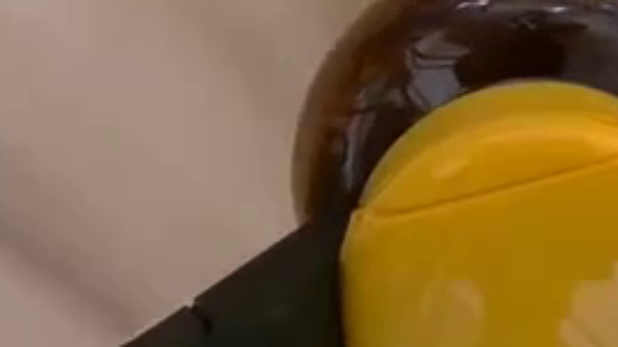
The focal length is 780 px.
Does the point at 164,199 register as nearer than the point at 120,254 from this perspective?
Yes

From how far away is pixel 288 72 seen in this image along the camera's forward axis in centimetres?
22.5

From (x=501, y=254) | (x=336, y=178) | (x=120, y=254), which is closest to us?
(x=501, y=254)

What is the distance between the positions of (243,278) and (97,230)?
0.701ft

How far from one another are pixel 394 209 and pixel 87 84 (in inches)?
6.24

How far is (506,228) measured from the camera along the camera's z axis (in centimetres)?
8.2

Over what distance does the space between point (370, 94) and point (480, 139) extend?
3.4 cm

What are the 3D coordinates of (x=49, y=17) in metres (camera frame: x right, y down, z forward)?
(-0.067, -0.042, 0.219)

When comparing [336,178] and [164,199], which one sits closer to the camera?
[336,178]

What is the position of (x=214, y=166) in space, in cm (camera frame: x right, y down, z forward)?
(-2.6, -0.3, 23.5)

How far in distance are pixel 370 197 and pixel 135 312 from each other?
22.7 cm

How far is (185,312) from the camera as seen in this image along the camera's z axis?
0.259 feet

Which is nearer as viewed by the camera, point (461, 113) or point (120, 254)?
point (461, 113)

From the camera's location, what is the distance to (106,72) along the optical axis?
22.5 centimetres

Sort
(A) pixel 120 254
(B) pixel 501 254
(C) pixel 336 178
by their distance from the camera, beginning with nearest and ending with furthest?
1. (B) pixel 501 254
2. (C) pixel 336 178
3. (A) pixel 120 254

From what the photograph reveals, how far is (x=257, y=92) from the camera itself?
22.7 cm

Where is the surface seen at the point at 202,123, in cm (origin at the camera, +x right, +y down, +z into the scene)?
(-2.9, -1.5, 23.0)

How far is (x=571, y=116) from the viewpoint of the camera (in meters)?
0.080

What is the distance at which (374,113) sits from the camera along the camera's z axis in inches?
4.44

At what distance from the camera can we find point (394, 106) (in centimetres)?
11.1

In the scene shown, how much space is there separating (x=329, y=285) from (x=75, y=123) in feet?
0.522

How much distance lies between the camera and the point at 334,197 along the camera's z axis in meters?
0.117
